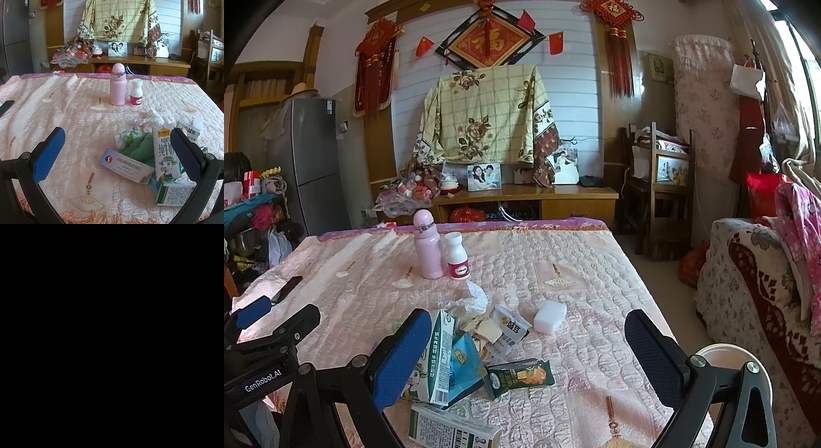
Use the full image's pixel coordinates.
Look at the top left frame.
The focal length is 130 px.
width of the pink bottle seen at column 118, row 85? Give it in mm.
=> 66 millimeters
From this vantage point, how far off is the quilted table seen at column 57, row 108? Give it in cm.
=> 48.9 centimeters
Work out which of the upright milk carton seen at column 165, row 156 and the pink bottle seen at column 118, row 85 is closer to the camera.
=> the upright milk carton
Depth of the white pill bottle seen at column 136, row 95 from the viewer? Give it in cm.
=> 49.6 centimeters
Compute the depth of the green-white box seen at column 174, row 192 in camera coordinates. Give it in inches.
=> 6.7 inches
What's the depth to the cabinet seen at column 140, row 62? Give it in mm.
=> 1509 millimeters
